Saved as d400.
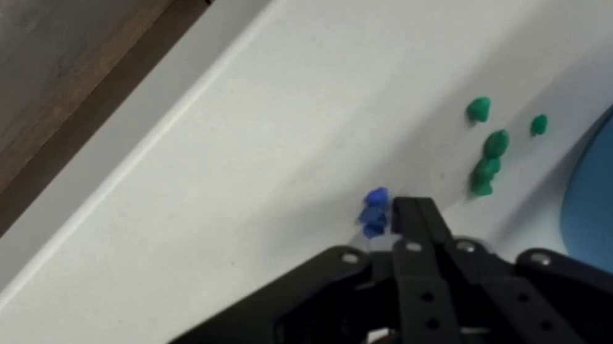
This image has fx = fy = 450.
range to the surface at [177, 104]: 0.12 meters
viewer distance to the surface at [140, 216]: 0.14 meters
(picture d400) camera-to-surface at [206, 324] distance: 0.10 meters
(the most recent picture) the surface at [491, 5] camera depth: 0.14 meters
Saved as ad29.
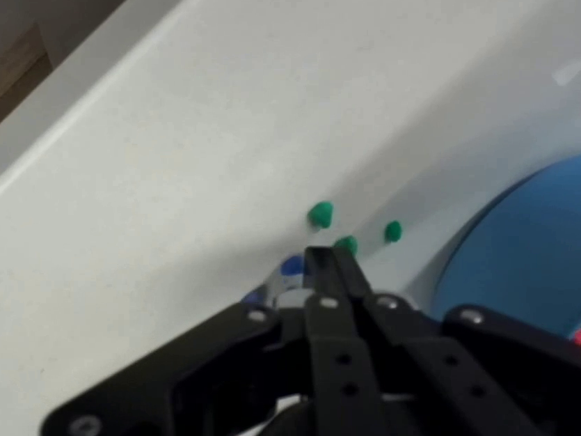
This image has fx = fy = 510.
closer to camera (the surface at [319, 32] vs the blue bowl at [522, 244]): the surface at [319, 32]
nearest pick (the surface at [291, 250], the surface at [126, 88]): the surface at [126, 88]
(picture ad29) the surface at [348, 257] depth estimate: 0.16 meters
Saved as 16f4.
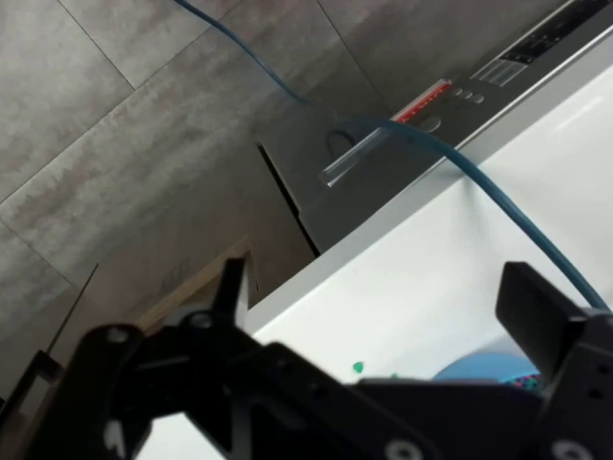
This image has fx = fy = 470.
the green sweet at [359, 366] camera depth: 0.38 meters
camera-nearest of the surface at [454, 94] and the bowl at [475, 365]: the bowl at [475, 365]
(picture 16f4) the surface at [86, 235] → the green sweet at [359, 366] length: 0.98 meters
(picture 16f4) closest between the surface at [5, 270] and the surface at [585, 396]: the surface at [585, 396]
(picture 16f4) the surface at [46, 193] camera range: 1.10 meters
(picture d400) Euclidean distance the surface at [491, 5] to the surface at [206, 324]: 0.12 meters
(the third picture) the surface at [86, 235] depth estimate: 1.15 meters
